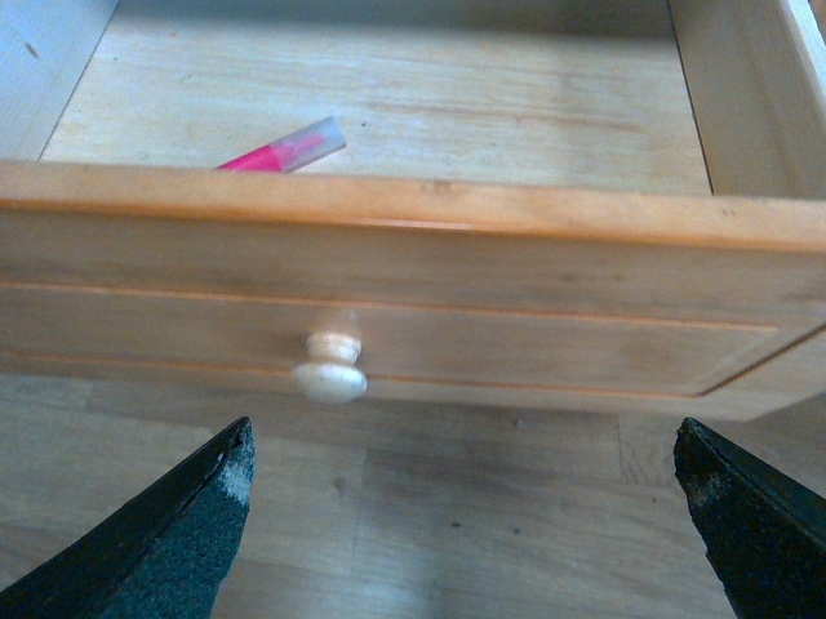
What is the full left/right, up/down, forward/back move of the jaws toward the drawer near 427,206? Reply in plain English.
Move the gripper 0.5 cm to the left, 3.5 cm up and 3.1 cm forward.
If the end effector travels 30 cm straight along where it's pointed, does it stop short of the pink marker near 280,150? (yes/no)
no
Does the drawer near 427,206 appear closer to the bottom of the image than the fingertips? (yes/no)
No.
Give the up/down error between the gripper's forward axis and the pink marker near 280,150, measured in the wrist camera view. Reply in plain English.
Target offset 1.5 cm up.
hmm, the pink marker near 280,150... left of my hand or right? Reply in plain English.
I'd say left.
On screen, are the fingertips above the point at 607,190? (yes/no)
No.
